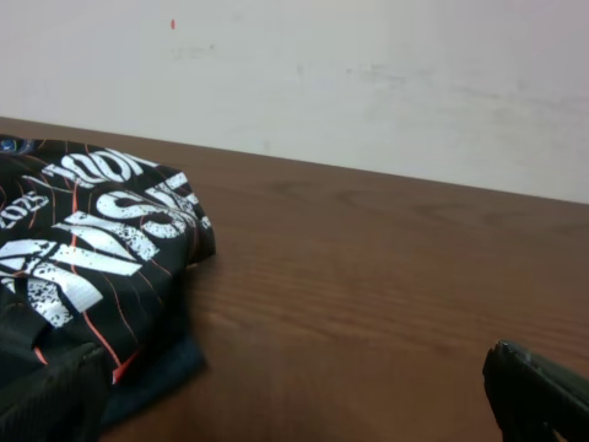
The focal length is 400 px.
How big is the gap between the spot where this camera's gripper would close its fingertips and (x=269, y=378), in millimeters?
202

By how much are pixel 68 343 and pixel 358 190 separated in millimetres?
430

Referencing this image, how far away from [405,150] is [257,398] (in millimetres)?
438

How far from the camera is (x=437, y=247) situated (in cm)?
45.5

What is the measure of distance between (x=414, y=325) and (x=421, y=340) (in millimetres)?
16

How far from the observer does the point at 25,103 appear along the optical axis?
0.598 meters

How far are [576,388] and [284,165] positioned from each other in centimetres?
53.7

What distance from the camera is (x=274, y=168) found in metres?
0.577

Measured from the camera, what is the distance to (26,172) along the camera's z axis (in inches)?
9.13

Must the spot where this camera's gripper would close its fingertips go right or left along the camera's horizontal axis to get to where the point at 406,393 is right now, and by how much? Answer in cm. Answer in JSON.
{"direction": "right", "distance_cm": 8.1}

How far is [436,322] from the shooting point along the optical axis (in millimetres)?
352

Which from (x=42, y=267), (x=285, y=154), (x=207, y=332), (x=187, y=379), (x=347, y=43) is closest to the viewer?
(x=42, y=267)

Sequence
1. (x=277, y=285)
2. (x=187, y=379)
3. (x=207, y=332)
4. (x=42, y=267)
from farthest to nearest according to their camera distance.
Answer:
1. (x=277, y=285)
2. (x=207, y=332)
3. (x=187, y=379)
4. (x=42, y=267)

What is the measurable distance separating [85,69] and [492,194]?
2.050ft

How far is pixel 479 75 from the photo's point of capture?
1.751 feet

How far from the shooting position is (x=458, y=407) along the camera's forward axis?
0.281 metres

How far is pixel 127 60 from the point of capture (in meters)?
0.552

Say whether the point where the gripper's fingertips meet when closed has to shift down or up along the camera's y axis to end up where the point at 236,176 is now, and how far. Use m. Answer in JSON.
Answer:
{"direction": "up", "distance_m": 0.094}

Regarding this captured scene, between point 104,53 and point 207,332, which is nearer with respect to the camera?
point 207,332

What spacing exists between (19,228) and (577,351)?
42.5cm

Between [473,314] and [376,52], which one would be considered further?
[376,52]

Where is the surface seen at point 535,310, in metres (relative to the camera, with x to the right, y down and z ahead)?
(0.236, 0.087, 0.384)

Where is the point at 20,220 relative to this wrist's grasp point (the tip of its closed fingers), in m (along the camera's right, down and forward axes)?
(-0.135, -0.034, 0.101)

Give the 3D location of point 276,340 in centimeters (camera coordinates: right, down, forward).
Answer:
(-1.4, 9.3, 31.1)

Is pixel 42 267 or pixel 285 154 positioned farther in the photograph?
pixel 285 154

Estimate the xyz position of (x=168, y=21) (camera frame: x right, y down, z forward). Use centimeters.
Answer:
(-16.5, -26.1, 52.2)

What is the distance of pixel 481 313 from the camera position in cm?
37.0
